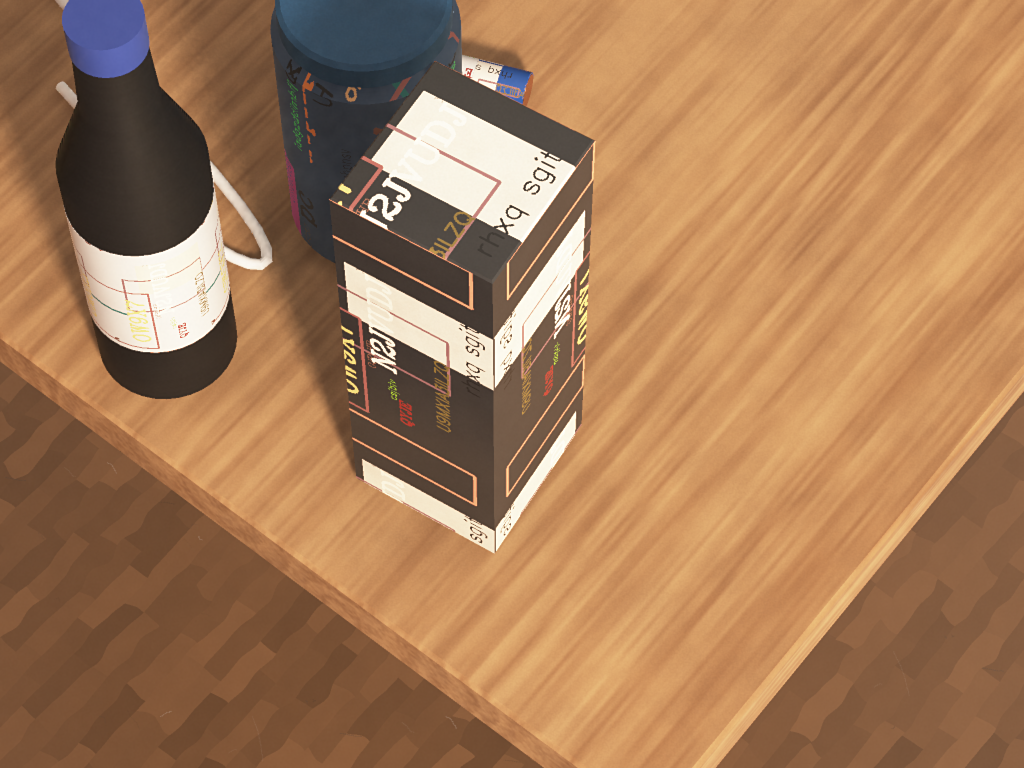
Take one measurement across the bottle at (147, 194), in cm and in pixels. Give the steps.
True size ≈ 5.8 cm
Opposite edges: (65, 208), (213, 184)
Apparent size = √((213 − 65)² + (208 − 184)²) = 150 px
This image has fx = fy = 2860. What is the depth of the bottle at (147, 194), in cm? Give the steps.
Distance from the camera = focal length × true size ÷ apparent size = 2860 × 5.8 ÷ 150 = 110.6 cm
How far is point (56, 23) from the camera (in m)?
1.32
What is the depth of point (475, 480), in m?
1.14
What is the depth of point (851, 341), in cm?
124.2
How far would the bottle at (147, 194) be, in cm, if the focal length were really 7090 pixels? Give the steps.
Distance from the camera = focal length × true size ÷ apparent size = 7090 × 5.8 ÷ 150 = 274.1 cm
